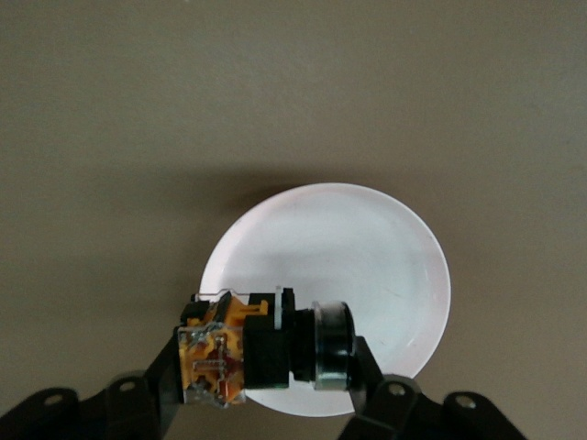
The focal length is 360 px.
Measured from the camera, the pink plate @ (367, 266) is 27 centimetres away.
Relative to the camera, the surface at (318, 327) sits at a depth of 13 centimetres.
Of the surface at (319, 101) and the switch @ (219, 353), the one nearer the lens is the switch @ (219, 353).
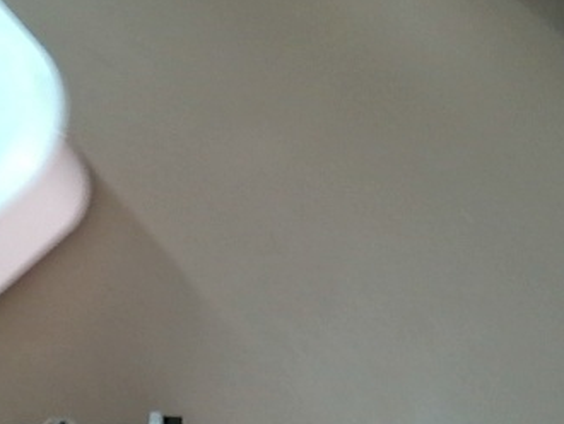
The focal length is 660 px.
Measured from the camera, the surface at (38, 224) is 45 centimetres away.
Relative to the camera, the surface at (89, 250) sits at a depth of 50 centimetres.
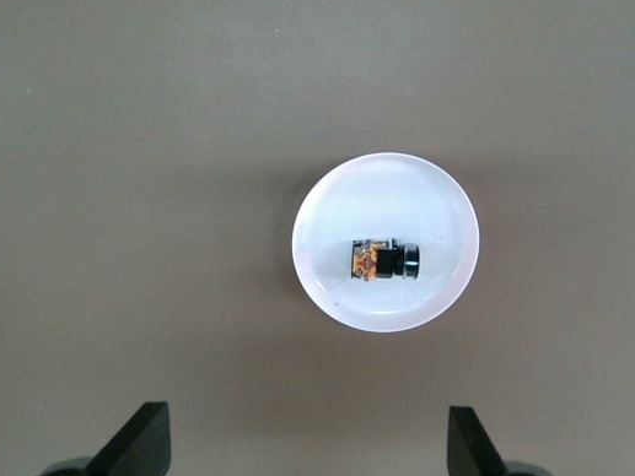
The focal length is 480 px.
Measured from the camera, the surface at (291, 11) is 43 centimetres away.
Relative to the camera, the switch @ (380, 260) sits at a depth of 46 centimetres.
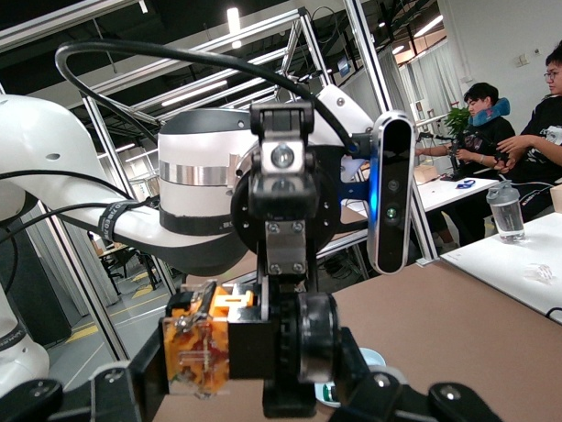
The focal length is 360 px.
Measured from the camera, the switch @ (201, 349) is 13 centimetres away.
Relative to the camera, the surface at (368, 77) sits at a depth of 116 centimetres.
